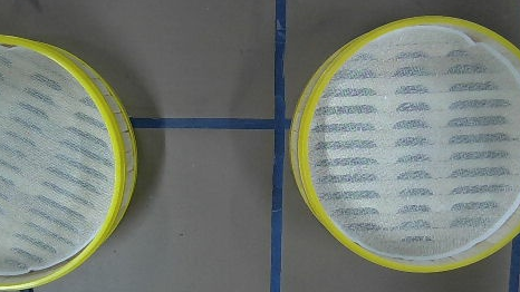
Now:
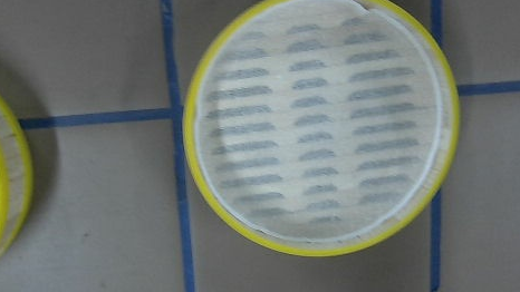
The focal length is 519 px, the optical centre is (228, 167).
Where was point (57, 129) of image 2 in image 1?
[166, 130]
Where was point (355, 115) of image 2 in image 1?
[453, 140]
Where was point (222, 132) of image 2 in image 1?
[327, 145]
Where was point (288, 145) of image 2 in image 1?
[388, 164]
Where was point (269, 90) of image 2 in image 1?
[375, 110]
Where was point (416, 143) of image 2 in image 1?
[509, 172]
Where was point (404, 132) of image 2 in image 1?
[498, 160]
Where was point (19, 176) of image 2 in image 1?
[131, 171]
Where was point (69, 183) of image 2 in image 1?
[171, 183]
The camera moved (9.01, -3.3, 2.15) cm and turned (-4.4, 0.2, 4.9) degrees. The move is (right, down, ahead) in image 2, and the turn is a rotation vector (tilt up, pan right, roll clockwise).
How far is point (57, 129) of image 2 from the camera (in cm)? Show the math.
In image 1: (166, 130)
Lens distortion: small
Without the rotation = (166, 130) rotated by (4.4, -0.2, -4.9) degrees = (159, 95)
Disparity in x = 159 - 57 = 102 px
Pixels from centre = 159 - 228 = -69 px
Depth = (focal length * move right - pixels from centre * move ahead) / disparity = (519 * 9.01 - (-69) * 2.15) / 102 = (4676.19 - (-148.35)) / 102 = 4824.54 / 102 = 47.3 cm
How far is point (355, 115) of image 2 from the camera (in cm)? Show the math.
In image 1: (453, 140)
Lens distortion: small
Without the rotation = (453, 140) rotated by (4.4, -0.2, -4.9) degrees = (448, 81)
Disparity in x = 448 - 355 = 93 px
Pixels from centre = 448 - 228 = 220 px
Depth = (focal length * move right - pixels from centre * move ahead) / disparity = (519 * 9.01 - 220 * 2.15) / 93 = (4676.19 - 473) / 93 = 4203.19 / 93 = 45.2 cm
